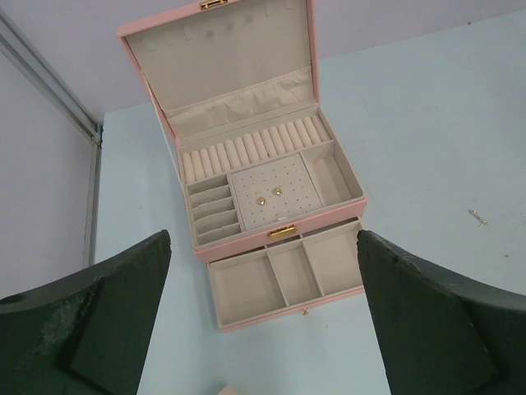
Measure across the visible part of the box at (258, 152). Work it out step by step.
Physical size ≈ 22.9 cm
Endpoints: (179, 177), (334, 130)
Size in pixels = sqrt((334 - 179)^2 + (177 - 130)^2) = 162 px
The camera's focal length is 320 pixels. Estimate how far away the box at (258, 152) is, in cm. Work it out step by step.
Distance from the camera = focal length * physical size / size in pixels = 320 * 22.9 / 162 = 45.2 cm
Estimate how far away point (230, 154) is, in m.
0.473
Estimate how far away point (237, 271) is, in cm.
45.6
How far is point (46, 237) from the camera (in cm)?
46.0
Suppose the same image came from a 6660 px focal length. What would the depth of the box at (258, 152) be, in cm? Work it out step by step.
Distance from the camera = focal length * physical size / size in pixels = 6660 * 22.9 / 162 = 941.4 cm
